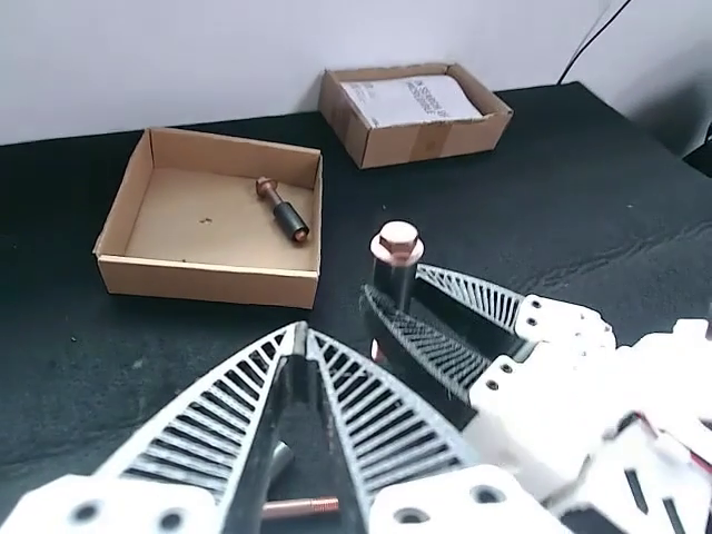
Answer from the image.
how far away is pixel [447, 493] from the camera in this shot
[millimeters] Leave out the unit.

76

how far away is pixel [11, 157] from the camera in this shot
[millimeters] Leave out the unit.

572

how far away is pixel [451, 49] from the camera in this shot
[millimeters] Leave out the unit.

719

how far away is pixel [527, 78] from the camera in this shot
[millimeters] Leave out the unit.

825

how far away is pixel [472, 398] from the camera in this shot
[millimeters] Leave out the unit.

183

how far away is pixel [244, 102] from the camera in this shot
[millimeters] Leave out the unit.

627

